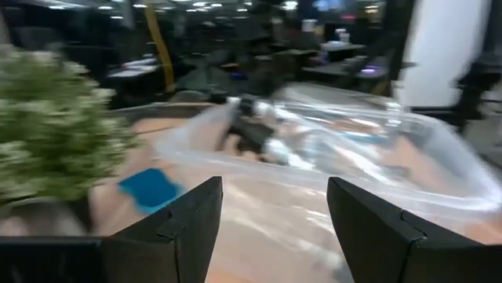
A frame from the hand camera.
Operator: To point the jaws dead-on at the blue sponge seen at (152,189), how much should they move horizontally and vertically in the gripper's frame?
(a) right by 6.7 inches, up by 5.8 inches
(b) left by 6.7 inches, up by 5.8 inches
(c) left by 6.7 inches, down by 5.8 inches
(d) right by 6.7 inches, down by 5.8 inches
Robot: c
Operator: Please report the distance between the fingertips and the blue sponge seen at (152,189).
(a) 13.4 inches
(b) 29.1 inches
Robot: a
